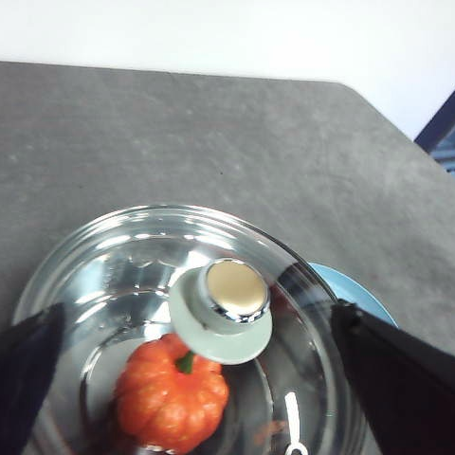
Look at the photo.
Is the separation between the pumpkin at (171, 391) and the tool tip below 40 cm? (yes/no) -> yes
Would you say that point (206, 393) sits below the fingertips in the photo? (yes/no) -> Yes.
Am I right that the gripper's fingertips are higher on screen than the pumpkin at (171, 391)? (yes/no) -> Yes.
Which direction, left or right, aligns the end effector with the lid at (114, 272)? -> Going by the photo, left.
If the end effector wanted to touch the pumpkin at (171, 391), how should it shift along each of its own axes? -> Move the gripper 2.0 cm to the left, 13.4 cm down and 12.1 cm forward.
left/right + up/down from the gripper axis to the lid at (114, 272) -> To center the lid at (114, 272) on the tool axis, the gripper moves 7.0 cm to the left and 8.4 cm down.
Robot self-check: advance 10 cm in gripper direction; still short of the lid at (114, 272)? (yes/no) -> yes
